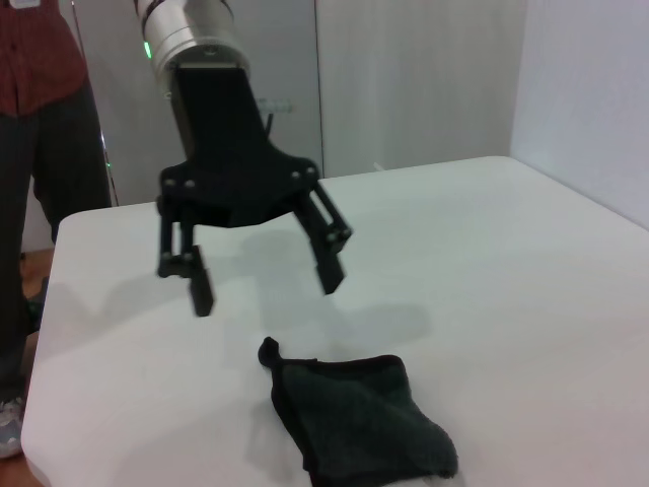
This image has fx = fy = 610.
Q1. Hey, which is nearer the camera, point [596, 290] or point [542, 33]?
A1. point [596, 290]

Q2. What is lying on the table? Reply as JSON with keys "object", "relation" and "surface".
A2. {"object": "dark cloth", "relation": "on", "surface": "white table"}

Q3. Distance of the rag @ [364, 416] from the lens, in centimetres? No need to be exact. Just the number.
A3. 38

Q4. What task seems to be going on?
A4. A robot arm seems to be picking up or handling a cloth.

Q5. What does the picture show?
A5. A black robot gripper hovers above a dark folded cloth on a white table, with a person standing at the left.

